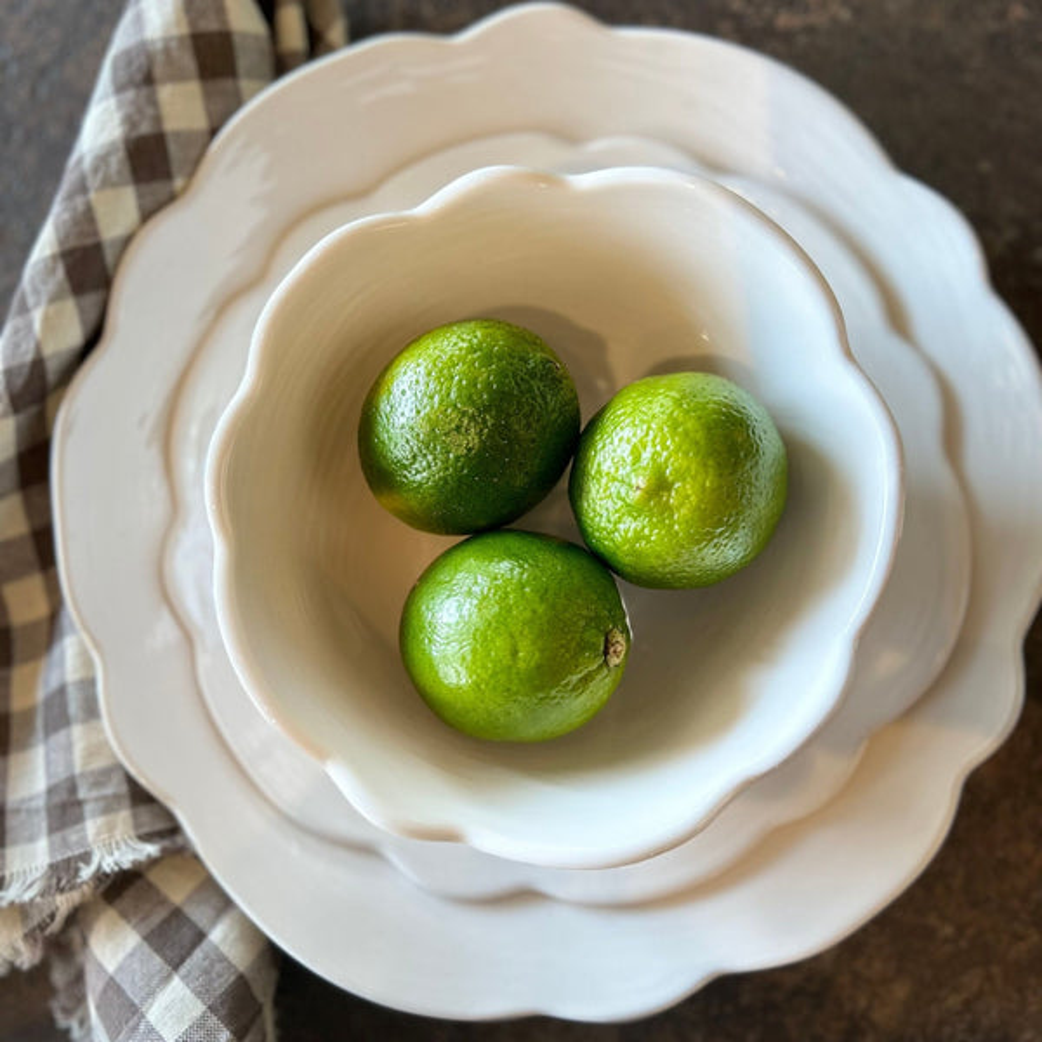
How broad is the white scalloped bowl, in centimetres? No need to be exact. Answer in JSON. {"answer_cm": 16}
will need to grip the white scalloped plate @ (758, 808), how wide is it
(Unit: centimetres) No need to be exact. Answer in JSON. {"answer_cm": 21}
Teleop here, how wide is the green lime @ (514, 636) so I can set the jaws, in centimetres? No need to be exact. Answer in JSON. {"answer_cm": 5}
